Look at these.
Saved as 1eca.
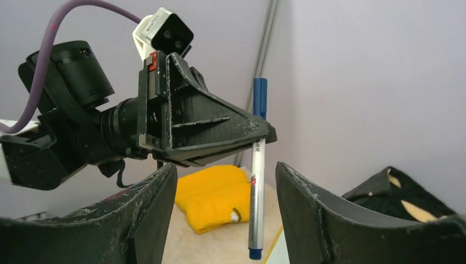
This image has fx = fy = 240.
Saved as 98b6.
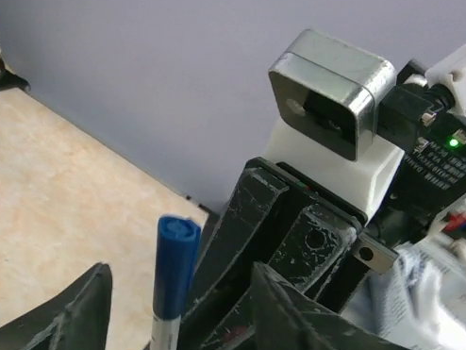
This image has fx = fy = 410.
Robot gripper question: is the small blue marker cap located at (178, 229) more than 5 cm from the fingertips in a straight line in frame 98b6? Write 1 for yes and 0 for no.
0

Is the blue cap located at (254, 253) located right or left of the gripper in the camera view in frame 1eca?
Right.

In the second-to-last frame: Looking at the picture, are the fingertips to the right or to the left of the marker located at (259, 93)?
Left.

